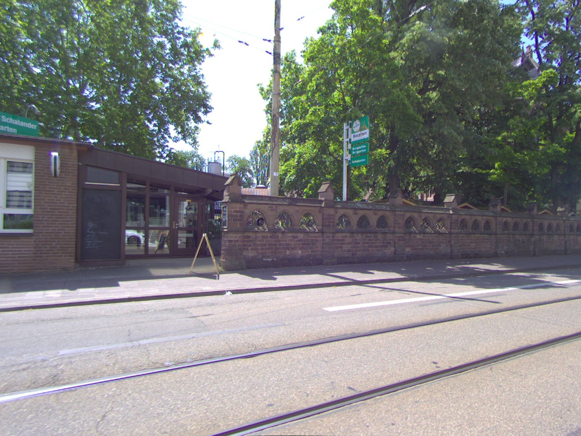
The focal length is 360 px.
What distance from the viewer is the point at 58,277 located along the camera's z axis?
333 inches

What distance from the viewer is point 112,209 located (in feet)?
35.1

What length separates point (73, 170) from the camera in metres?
9.99

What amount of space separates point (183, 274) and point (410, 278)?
6526 millimetres

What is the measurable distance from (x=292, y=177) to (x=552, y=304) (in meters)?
10.3

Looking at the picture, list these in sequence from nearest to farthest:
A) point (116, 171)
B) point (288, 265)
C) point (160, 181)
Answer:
1. point (288, 265)
2. point (116, 171)
3. point (160, 181)

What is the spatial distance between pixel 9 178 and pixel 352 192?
12479 millimetres

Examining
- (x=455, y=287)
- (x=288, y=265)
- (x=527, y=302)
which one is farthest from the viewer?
(x=288, y=265)

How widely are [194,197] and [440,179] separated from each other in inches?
584

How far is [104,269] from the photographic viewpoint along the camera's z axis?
9532mm

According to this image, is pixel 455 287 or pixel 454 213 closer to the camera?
pixel 455 287

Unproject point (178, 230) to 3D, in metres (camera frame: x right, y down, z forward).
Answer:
(-4.31, 0.46, 13.86)

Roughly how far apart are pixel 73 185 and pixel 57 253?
1.82m

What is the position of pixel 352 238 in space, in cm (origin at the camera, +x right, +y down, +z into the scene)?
(230, 74, 1336)

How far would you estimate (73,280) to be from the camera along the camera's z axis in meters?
8.18

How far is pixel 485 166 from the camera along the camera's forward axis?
1086 inches

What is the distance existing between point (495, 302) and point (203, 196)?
982 cm

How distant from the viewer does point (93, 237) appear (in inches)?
410

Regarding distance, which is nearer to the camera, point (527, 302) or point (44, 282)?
point (527, 302)

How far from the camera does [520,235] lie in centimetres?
1927

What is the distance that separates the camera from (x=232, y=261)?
35.5 ft

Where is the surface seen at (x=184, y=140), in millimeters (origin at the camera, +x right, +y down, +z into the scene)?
(-7852, -5544, 26584)

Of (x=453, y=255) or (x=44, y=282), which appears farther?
(x=453, y=255)
